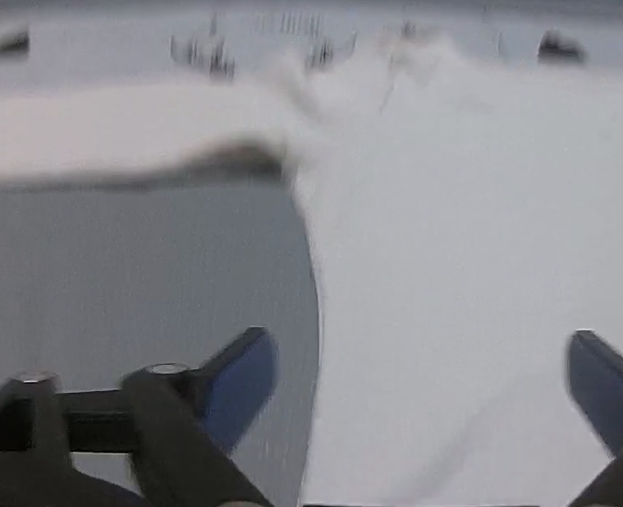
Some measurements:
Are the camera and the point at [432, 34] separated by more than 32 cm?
yes
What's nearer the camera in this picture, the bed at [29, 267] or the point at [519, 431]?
The point at [519, 431], by the look of it.
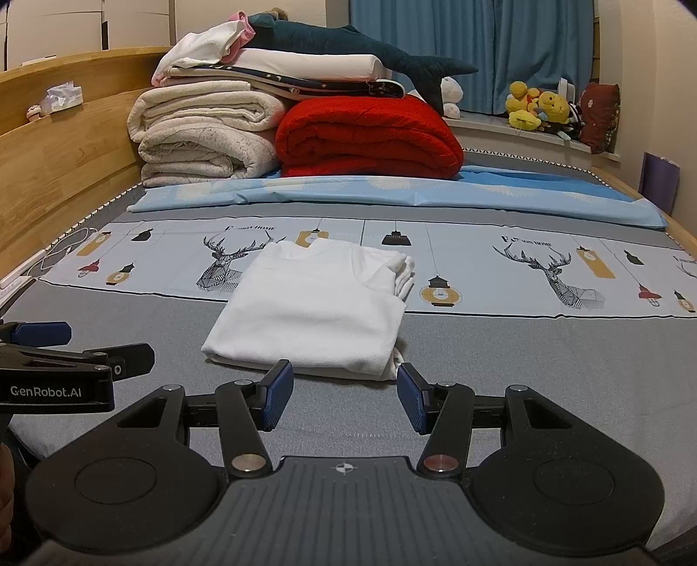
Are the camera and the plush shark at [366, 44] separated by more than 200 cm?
no
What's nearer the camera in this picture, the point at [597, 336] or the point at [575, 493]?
The point at [575, 493], by the look of it.
